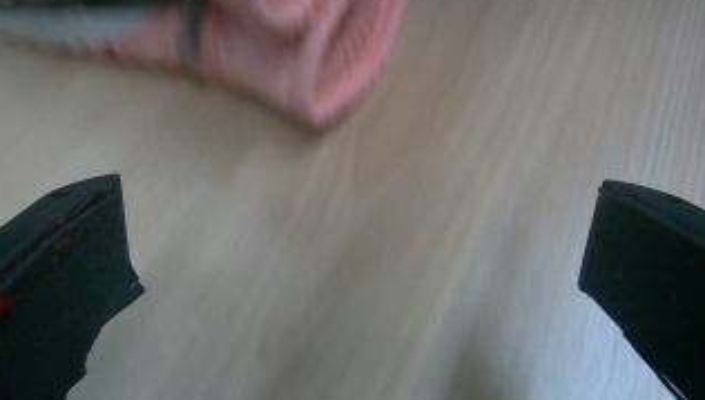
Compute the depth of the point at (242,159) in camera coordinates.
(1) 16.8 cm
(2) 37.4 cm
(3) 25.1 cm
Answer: 1
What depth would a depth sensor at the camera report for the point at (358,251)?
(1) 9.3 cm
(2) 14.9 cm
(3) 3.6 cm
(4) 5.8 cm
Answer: 2
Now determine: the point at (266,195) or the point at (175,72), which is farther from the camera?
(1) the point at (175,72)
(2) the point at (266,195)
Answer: 1
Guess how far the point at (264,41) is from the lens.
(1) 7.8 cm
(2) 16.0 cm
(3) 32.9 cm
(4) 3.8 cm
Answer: 2
